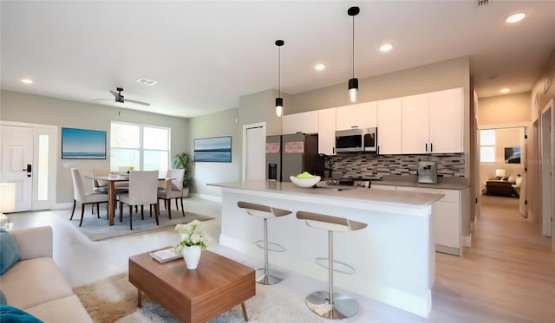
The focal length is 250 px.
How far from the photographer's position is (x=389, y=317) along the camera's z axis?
1.94 m

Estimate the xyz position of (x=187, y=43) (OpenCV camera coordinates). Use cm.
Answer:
(-114, -149, 322)

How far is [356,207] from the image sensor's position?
82.0 inches

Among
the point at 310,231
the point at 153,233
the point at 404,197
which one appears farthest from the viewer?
the point at 153,233

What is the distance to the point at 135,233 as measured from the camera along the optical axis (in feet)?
13.3

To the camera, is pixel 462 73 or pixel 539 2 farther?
pixel 462 73

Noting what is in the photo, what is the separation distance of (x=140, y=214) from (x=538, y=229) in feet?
24.3

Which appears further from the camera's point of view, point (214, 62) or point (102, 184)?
point (102, 184)

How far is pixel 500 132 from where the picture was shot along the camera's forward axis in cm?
880

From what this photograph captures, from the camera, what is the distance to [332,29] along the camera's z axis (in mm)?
2863

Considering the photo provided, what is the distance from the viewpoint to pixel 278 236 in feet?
9.57

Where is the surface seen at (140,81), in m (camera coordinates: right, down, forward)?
(-2.57, -1.49, 4.75)

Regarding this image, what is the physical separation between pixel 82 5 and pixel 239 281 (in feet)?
9.51

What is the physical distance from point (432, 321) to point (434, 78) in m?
3.27

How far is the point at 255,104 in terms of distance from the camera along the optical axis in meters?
5.51

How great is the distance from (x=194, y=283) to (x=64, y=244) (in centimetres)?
301

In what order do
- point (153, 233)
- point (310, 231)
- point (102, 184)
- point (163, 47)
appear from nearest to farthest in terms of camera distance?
point (310, 231) < point (163, 47) < point (153, 233) < point (102, 184)

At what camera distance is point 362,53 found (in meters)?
3.46

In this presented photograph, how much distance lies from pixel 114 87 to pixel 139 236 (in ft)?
10.3

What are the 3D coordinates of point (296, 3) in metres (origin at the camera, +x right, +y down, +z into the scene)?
(0.17, -1.49, 2.39)

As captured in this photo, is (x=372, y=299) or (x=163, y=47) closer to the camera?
(x=372, y=299)

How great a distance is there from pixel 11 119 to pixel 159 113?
10.5 ft

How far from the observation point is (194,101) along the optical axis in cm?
630
